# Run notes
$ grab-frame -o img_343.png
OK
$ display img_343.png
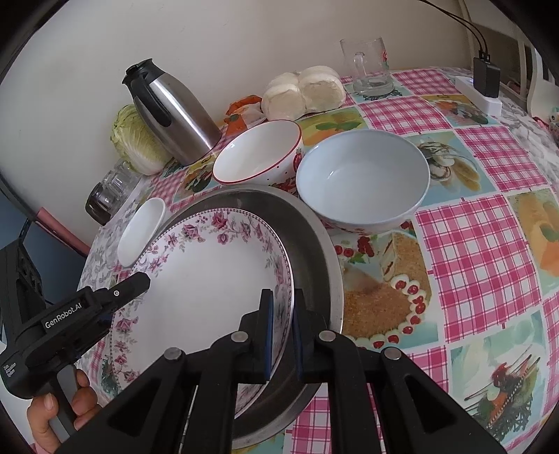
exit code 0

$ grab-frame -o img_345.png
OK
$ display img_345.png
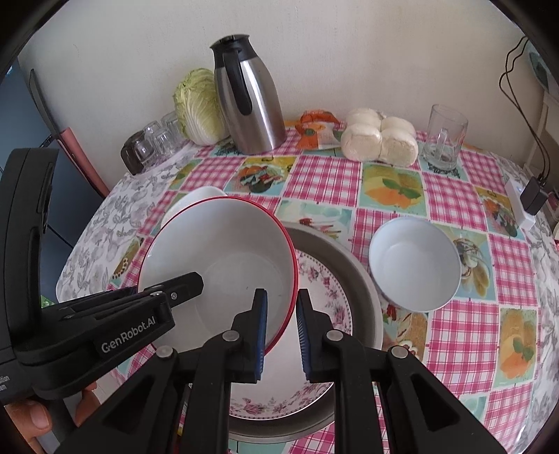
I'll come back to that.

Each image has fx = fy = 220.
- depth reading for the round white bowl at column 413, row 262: 219 millimetres
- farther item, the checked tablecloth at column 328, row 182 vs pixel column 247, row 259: the checked tablecloth at column 328, row 182
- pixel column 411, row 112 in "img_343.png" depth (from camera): 240 millimetres
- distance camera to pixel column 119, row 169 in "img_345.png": 1004 millimetres
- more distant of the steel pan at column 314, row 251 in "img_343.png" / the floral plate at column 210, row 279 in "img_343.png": the floral plate
